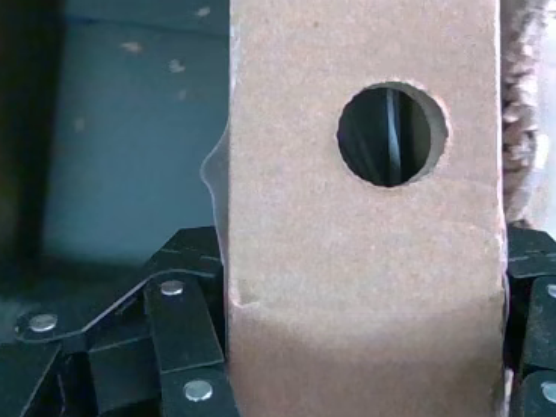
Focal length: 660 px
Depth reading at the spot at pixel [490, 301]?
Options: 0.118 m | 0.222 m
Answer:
0.118 m
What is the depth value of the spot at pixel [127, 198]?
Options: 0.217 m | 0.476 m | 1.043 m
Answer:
0.476 m
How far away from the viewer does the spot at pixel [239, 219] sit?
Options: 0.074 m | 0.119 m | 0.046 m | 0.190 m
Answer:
0.119 m
